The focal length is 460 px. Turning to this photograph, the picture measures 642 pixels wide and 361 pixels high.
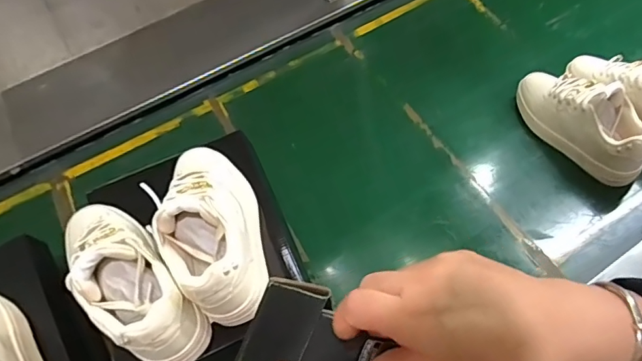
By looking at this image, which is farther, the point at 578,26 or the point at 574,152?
the point at 578,26

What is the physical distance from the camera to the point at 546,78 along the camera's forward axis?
2.459 feet

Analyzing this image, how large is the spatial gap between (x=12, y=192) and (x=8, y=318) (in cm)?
39.4

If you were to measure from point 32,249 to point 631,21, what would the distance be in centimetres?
110.4

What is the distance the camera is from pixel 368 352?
274 millimetres

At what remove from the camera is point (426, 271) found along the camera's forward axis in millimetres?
238

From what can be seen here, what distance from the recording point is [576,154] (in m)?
0.693

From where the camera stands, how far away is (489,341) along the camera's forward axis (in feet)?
0.669

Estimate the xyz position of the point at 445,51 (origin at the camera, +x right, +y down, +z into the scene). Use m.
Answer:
(0.256, -0.257, 0.921)

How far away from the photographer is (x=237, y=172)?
66.1 cm

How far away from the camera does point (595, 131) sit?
25.37 inches

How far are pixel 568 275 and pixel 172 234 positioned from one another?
0.526m

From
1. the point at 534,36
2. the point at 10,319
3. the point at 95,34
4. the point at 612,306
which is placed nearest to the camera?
the point at 612,306

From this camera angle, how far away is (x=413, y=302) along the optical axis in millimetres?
227

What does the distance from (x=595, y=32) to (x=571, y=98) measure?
34.1 centimetres

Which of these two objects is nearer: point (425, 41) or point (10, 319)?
point (10, 319)

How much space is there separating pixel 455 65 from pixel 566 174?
31.6 centimetres

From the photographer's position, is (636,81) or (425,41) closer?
(636,81)

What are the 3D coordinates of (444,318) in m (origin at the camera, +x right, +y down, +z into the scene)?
(0.061, 0.068, 0.216)

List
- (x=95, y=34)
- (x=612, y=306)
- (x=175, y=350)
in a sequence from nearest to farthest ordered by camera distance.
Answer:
(x=612, y=306) → (x=175, y=350) → (x=95, y=34)

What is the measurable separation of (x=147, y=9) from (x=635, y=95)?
2.220m

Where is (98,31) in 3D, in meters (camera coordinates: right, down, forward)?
(-0.950, -0.649, 2.350)

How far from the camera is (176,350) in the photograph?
0.512 meters
